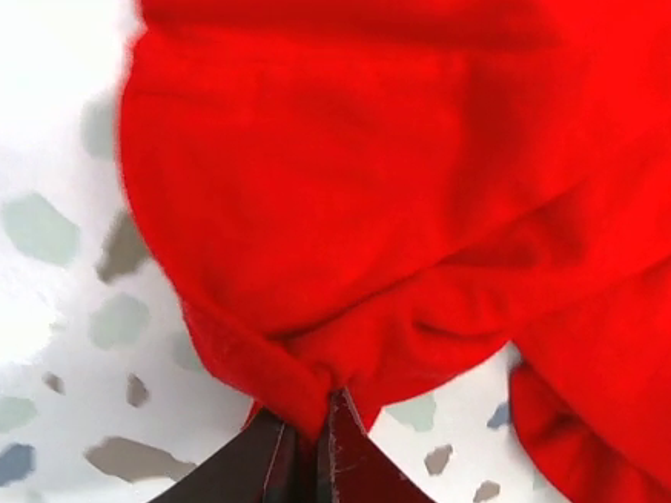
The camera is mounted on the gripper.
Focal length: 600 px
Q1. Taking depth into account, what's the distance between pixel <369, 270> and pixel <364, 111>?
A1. 40 mm

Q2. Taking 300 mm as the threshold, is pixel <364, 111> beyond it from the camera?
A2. Nope

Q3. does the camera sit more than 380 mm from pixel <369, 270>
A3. Nope

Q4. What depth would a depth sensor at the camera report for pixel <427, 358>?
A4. 161 mm

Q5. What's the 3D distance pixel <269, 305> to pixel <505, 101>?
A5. 78 mm

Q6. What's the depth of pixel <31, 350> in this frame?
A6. 145 mm

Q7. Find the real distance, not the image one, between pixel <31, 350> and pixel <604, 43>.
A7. 162 mm

